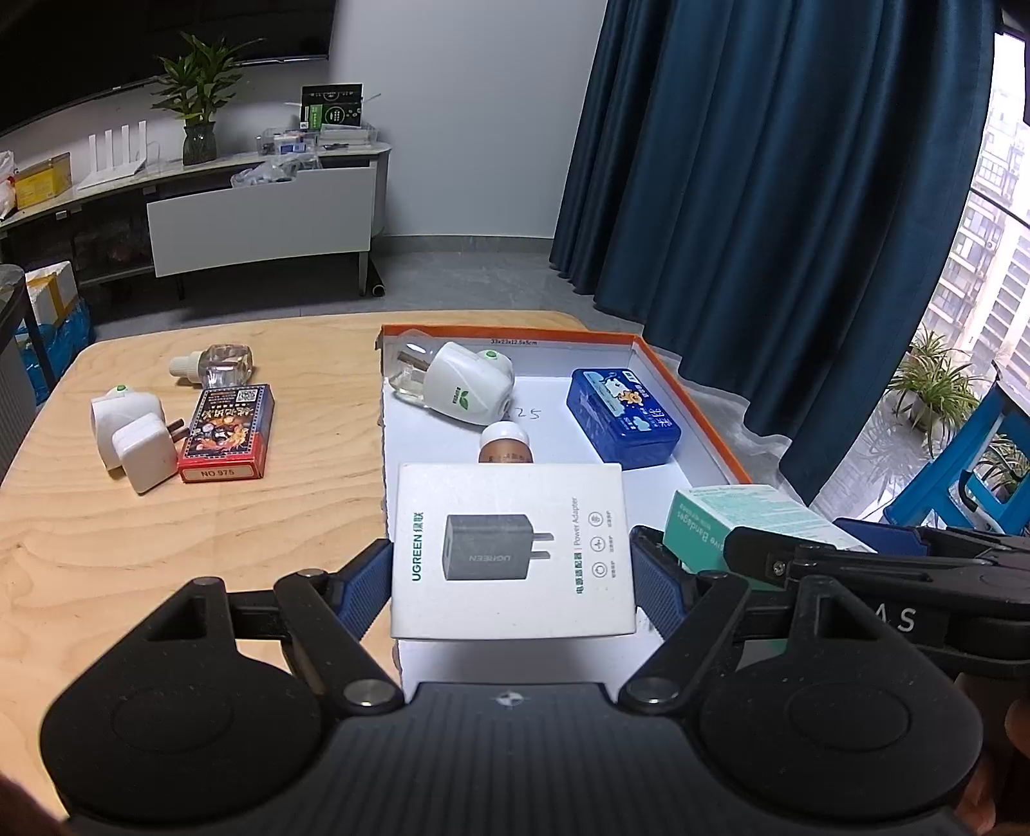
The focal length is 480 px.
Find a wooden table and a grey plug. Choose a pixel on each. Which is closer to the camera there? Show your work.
Wooden table: pixel (129, 579), depth ≈ 20.4 cm
Grey plug: pixel (512, 547), depth ≈ 14.1 cm
Comparison: 14.1 < 20.4
Answer: grey plug
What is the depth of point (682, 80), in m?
1.01
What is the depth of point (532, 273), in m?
1.68
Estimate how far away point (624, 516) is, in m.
0.15
